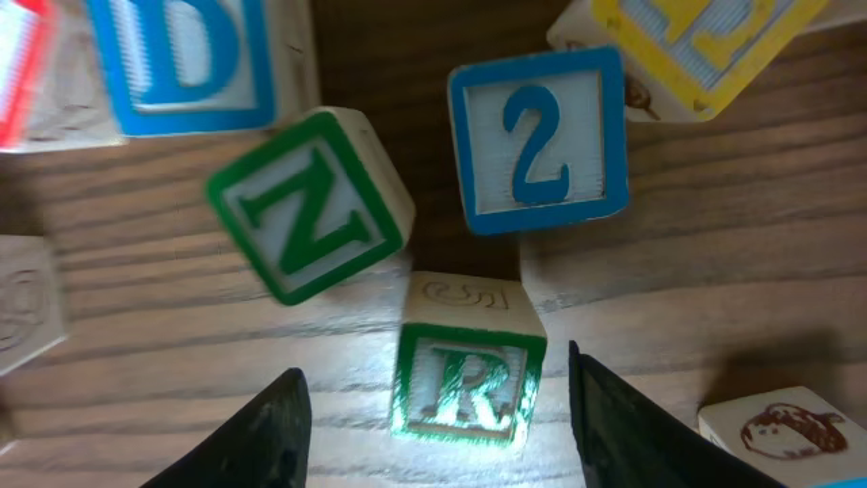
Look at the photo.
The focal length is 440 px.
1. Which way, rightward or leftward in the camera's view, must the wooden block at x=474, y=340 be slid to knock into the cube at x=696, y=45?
rightward
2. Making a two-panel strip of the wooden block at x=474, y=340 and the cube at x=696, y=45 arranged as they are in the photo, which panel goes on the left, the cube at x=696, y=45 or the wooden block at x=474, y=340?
the wooden block
